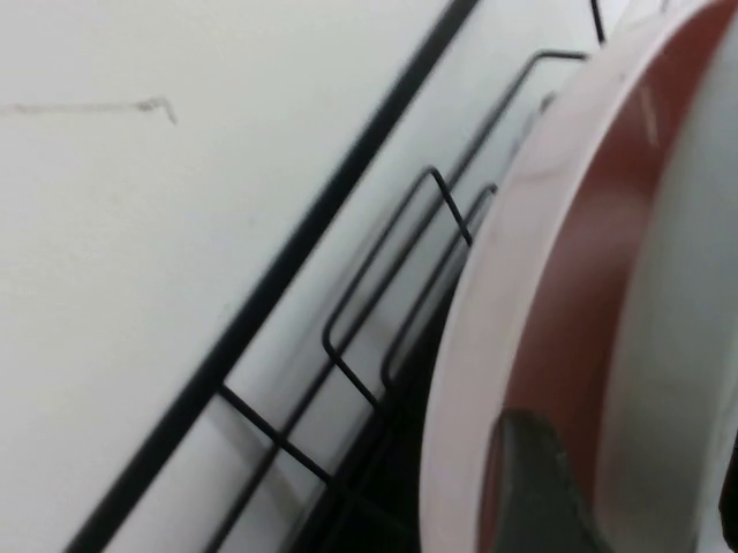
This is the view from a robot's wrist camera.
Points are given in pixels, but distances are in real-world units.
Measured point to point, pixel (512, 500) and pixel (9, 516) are 193 millimetres apart.
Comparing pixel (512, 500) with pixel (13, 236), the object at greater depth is pixel (13, 236).
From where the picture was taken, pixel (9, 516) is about 218 millimetres away.
